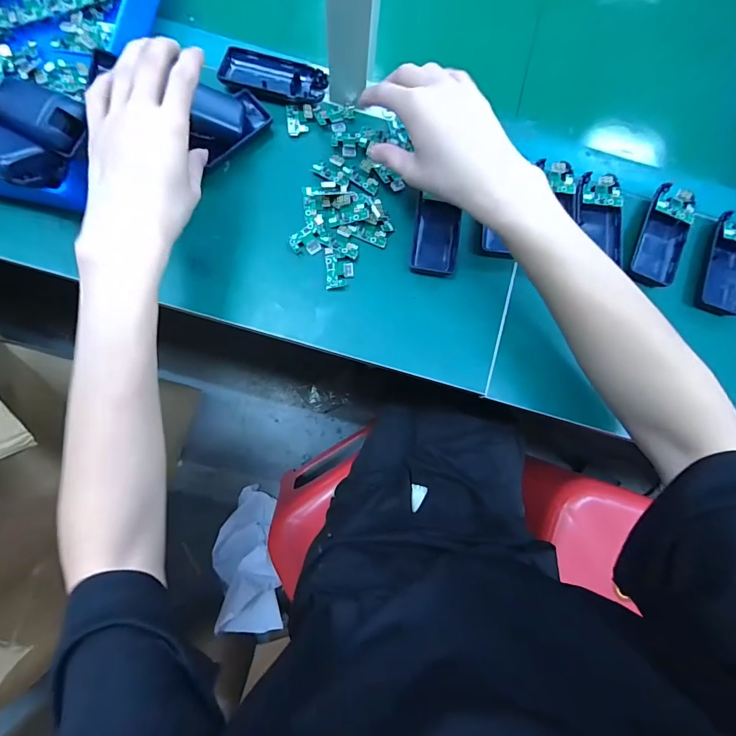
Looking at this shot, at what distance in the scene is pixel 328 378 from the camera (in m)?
1.067

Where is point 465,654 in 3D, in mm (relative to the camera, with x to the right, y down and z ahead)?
(75, 220, 286)

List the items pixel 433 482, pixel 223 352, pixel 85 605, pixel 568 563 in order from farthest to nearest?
pixel 223 352 > pixel 568 563 > pixel 433 482 > pixel 85 605

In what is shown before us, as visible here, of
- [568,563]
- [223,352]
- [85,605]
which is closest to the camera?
[85,605]

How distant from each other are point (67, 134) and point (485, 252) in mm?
369

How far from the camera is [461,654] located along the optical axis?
0.287 metres

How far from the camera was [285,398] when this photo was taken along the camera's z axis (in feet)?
3.568

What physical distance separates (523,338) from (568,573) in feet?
1.457

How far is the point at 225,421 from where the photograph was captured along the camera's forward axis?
107.6 cm

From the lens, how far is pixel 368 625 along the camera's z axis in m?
0.344

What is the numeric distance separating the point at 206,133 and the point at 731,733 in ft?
1.769

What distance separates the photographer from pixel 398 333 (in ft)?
1.219

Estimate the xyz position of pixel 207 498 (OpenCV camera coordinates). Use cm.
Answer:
(-48.3, 39.3, 112.2)

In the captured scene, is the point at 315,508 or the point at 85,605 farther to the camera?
the point at 315,508

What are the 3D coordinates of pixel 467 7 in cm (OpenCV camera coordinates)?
(21.1, -76.6, 79.4)

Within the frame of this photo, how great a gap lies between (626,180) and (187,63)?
16.58 inches

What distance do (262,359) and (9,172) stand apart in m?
0.790

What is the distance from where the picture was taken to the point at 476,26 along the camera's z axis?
0.803 meters

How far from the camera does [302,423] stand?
109.0 centimetres

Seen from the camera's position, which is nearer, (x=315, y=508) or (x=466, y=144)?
(x=466, y=144)

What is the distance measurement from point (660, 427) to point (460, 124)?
0.261 metres

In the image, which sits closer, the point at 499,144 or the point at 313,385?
the point at 499,144

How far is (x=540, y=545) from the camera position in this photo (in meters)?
0.474
